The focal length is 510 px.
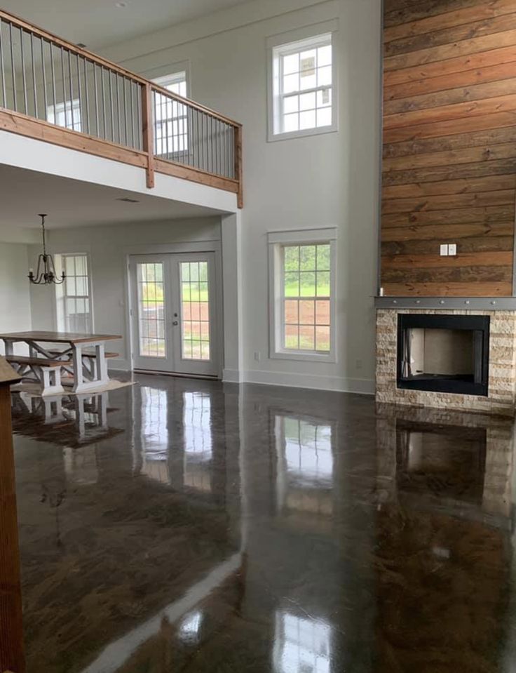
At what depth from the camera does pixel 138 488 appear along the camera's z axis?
3865 mm

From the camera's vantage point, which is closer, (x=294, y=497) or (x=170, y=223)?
(x=294, y=497)

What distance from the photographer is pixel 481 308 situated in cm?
597

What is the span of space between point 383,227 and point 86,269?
597 centimetres

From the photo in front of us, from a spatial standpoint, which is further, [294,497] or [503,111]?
[503,111]

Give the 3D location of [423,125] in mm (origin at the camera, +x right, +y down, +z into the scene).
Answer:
(2013, -2565, 6254)

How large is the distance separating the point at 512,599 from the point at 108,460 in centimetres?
325

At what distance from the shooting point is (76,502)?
3.62 meters

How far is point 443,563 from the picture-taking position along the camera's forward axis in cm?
276

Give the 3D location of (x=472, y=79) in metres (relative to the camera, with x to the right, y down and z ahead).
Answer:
(2.48, -2.96, 5.91)

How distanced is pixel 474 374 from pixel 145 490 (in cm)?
427

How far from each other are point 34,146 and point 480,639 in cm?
490

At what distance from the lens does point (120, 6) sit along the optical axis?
7680mm

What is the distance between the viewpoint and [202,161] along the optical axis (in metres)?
8.12

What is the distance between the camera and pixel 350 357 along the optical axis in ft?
23.8

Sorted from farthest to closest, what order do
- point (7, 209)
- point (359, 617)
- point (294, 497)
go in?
point (7, 209) > point (294, 497) > point (359, 617)

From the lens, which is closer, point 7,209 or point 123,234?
point 7,209

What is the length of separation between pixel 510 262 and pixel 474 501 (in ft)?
10.8

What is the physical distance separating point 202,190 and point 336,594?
5.77 meters

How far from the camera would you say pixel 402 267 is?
651cm

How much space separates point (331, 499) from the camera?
3627mm

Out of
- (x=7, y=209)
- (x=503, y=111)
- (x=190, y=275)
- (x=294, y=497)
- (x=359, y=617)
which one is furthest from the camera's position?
(x=190, y=275)

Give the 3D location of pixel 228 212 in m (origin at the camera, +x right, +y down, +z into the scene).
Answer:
(-0.44, -1.89, 7.80)
